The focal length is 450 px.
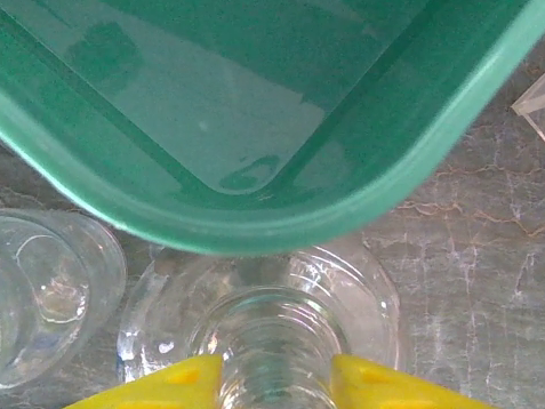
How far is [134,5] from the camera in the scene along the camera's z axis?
0.158 m

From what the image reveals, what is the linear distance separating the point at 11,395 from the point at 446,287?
0.163m

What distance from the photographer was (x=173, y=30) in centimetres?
16.0

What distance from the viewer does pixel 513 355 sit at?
0.173 meters

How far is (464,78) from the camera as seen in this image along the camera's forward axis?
1.67 inches

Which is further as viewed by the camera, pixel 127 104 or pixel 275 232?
pixel 127 104

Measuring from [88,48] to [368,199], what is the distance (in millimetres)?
148

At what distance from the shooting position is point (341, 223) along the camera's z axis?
4.1 centimetres

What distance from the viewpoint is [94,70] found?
0.515 ft

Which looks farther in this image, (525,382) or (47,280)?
(525,382)

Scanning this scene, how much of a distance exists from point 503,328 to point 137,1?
18.4cm

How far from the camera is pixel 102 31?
0.157 metres

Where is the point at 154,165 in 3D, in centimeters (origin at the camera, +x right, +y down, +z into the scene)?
(-4.0, -1.3, 15.3)

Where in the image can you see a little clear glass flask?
[274, 333]

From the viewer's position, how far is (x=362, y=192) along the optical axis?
0.134 feet

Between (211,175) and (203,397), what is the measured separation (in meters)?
0.098

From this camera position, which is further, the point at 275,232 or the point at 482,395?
the point at 482,395

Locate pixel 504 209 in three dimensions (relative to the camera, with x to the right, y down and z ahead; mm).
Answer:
(91, 2, 173)
